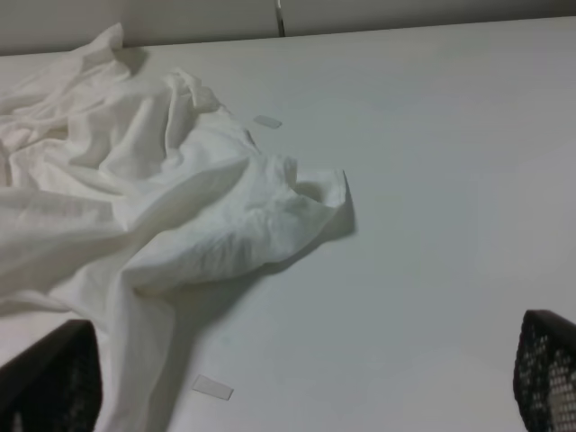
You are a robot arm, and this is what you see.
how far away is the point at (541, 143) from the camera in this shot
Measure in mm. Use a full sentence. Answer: The estimated depth of the point at (541, 143) from the camera is 523 millimeters.
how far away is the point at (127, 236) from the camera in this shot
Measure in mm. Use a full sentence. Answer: The estimated depth of the point at (127, 236) from the camera is 460 millimeters.
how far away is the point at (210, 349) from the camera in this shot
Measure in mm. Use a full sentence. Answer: The estimated depth of the point at (210, 349) from the camera is 414 millimeters.
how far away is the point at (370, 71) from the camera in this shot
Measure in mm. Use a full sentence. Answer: The estimated depth of the point at (370, 71) from the camera is 634 millimeters.
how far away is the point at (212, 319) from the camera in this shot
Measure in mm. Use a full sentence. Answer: The estimated depth of the point at (212, 319) from the camera is 430 millimeters.
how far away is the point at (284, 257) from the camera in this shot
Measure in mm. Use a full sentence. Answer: The estimated depth of the point at (284, 257) from the camera is 456 millimeters.
